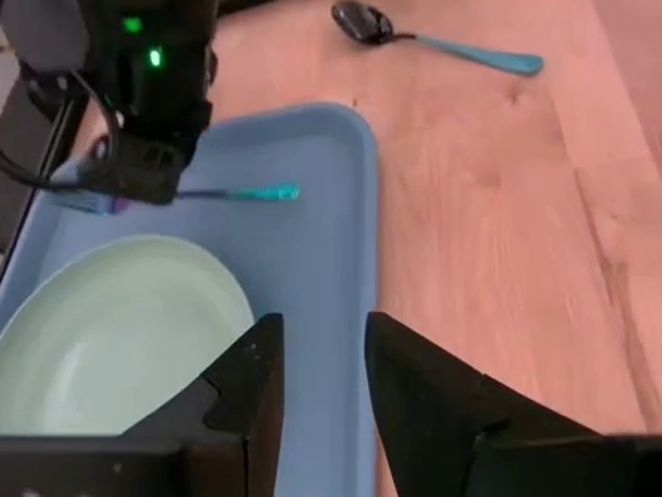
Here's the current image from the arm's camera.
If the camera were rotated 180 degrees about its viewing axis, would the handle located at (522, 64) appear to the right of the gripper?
No
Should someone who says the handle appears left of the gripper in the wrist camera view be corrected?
Yes
